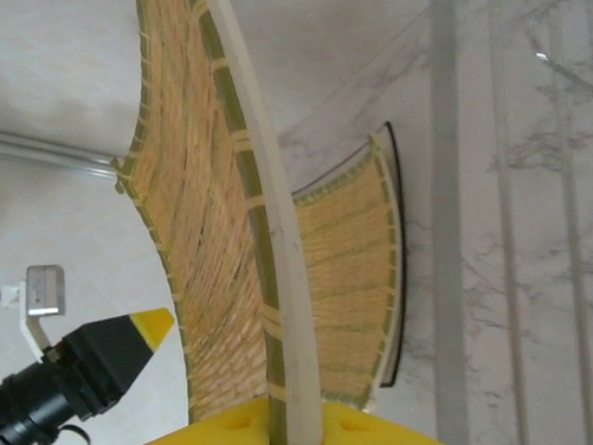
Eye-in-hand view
the mustard-yellow square plate at 198,194 depth estimate = 19.4 centimetres
measured depth of point 78,18 = 44.6 centimetres
depth to point 513,331 = 27.4 centimetres
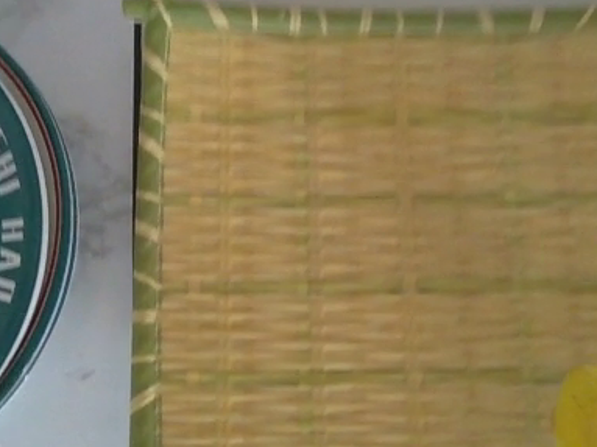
point 516,45 depth estimate = 25.7 centimetres
measured depth of the flat mustard-yellow woven square plate at 401,285 = 24.3 centimetres
depth to point 137,292 = 22.8 centimetres
